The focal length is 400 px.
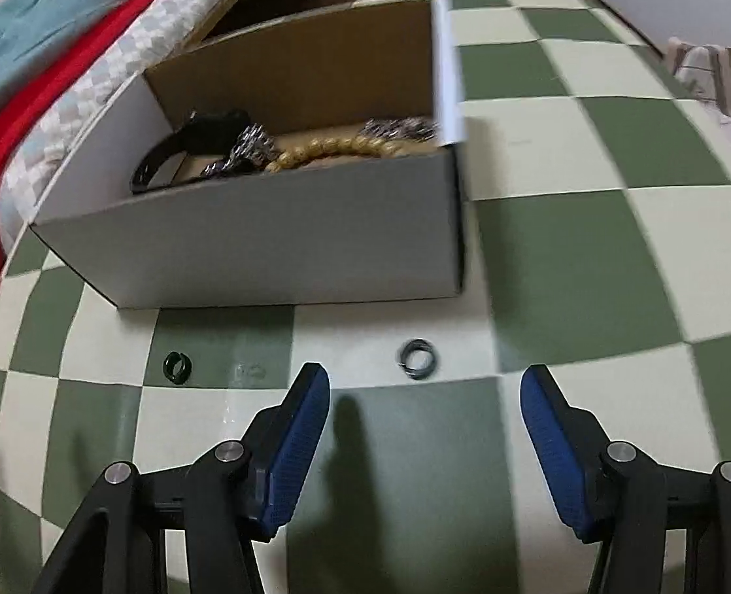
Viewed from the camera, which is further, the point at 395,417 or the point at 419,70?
the point at 419,70

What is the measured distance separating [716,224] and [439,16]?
0.526ft

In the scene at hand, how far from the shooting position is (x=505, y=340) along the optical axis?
0.451 ft

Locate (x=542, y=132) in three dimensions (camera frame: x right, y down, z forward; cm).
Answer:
(9.1, -8.6, 18.5)

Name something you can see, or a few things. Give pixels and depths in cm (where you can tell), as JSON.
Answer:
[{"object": "open cardboard box", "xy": [271, 243], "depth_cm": 12.8}, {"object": "checkered green-and-cream table", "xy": [591, 243], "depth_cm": 14.7}, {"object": "dark green ring", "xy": [177, 366]}, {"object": "dark grey ring", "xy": [418, 351]}]

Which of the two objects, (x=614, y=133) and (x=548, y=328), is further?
(x=614, y=133)

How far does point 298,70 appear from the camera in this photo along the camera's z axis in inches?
7.43

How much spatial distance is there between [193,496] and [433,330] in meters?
0.10

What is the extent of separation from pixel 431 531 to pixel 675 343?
111mm

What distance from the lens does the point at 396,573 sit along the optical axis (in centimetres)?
10.7

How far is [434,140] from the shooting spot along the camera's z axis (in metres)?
0.19

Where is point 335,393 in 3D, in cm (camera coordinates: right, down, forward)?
(-1.1, 3.5, 14.2)

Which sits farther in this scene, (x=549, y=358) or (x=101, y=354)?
(x=101, y=354)

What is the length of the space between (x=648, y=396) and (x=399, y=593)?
0.352 feet

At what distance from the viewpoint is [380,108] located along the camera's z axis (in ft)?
0.68

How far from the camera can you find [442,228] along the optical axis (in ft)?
0.38

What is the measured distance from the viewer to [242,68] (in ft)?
0.62

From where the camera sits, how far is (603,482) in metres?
0.06
